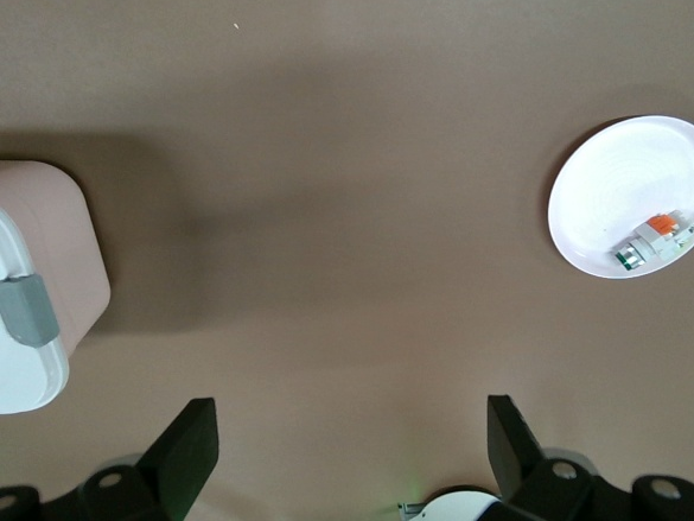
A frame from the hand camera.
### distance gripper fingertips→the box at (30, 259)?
35.6 cm

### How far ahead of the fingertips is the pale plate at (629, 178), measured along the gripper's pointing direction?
34.0 cm

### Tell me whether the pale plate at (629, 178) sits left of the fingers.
Nope

